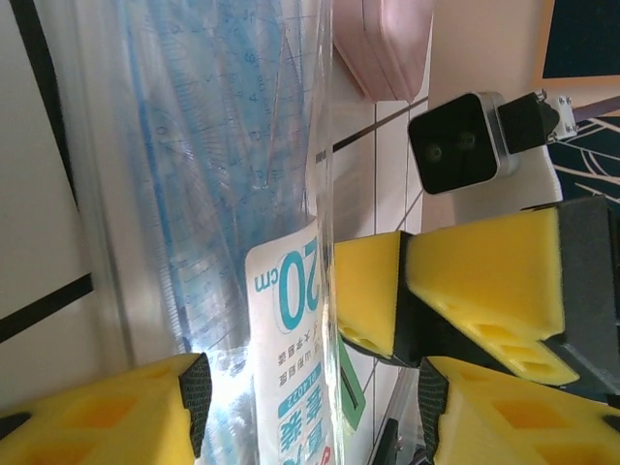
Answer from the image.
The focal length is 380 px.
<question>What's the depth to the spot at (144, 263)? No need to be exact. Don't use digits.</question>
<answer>ninety-two millimetres</answer>
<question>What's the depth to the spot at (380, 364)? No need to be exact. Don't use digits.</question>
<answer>three hundred forty-six millimetres</answer>
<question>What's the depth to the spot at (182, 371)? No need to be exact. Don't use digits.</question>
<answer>seventy-nine millimetres</answer>
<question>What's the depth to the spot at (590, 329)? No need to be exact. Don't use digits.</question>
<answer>one hundred one millimetres</answer>
